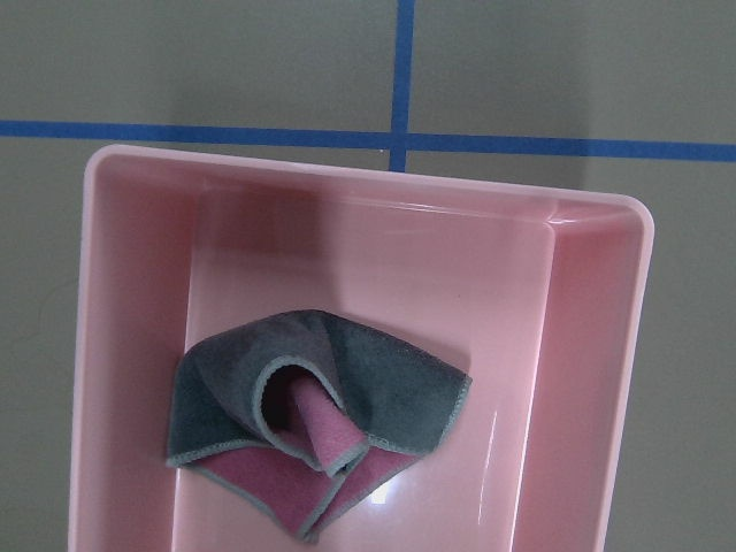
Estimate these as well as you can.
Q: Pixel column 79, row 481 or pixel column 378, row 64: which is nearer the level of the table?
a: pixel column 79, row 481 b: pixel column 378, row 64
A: b: pixel column 378, row 64
